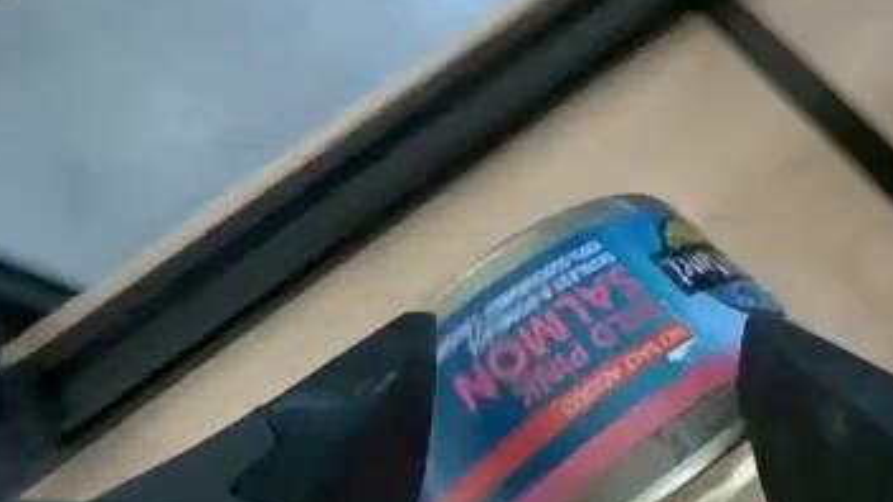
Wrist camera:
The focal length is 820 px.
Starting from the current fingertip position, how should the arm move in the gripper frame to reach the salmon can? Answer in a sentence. The fingertips need to go 0.001 meters to the left, 0.006 meters down and 0.008 meters back.
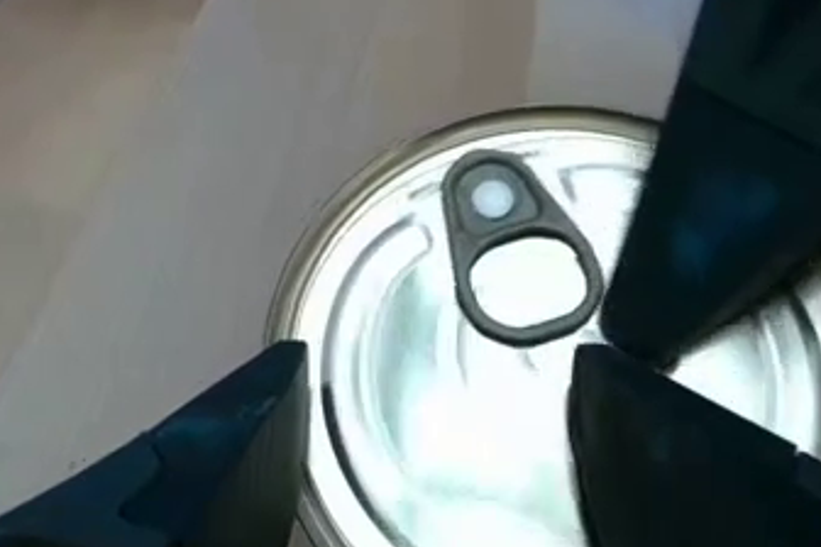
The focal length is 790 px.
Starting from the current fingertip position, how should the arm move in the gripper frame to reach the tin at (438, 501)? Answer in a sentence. The fingertips need to go 0.001 meters to the left, 0.008 meters down and 0.016 meters back.
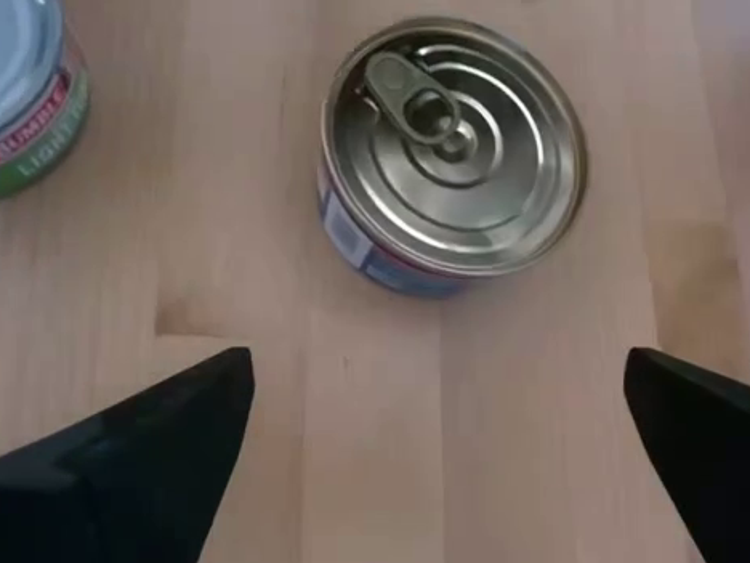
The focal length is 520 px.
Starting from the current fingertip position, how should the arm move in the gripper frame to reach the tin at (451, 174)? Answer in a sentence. The fingertips need to go 0.008 meters to the right, 0.033 meters up and 0.064 meters forward.
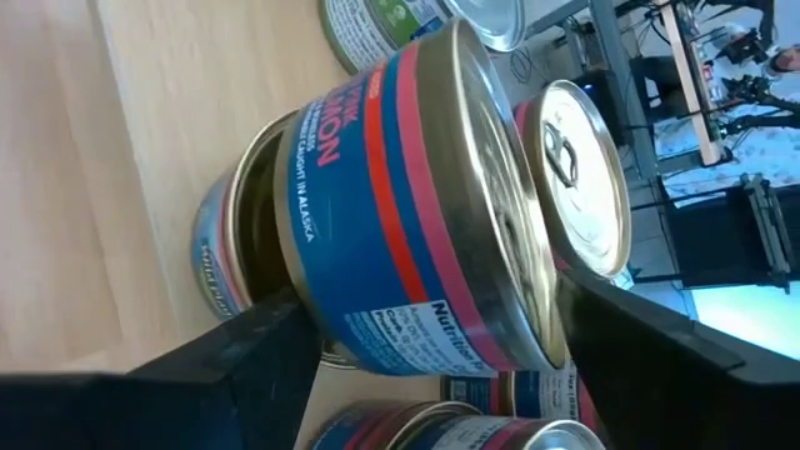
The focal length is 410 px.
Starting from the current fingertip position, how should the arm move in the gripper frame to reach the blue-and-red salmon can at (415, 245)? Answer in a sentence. The fingertips need to go 0.007 meters to the left, 0.026 meters up and 0.027 meters back.
